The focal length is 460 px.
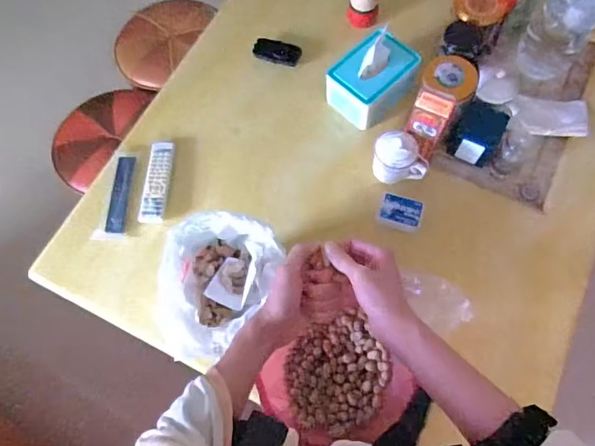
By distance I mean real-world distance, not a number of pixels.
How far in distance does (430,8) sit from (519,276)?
748 millimetres

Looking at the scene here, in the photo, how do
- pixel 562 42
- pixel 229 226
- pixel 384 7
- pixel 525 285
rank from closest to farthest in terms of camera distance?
1. pixel 229 226
2. pixel 525 285
3. pixel 562 42
4. pixel 384 7

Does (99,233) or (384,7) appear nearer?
(99,233)

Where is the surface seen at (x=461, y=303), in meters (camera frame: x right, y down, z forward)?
(0.278, 0.136, 0.767)

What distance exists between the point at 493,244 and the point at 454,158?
0.688ft

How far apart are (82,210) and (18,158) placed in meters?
1.734

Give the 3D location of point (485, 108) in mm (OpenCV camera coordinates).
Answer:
(385, -235, 925)

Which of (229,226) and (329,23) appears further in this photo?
(329,23)

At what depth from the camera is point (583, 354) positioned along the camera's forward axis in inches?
48.51

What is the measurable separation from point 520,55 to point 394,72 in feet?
1.119

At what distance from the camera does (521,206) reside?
36.10 inches

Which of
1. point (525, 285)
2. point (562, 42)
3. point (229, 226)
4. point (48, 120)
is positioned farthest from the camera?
point (48, 120)

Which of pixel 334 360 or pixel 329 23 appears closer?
pixel 334 360

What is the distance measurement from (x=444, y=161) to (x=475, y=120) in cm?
10.2

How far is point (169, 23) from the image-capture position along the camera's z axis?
1380 mm

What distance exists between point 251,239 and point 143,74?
0.842 metres

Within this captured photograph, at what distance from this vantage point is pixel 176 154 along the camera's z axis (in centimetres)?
99.6

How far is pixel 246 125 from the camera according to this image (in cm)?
101.5

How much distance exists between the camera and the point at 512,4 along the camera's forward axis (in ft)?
3.134

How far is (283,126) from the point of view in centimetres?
100.2

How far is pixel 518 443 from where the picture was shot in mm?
364

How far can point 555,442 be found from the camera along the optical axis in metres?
0.340

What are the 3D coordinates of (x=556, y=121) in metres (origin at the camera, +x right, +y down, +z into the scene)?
(0.562, -0.221, 0.978)
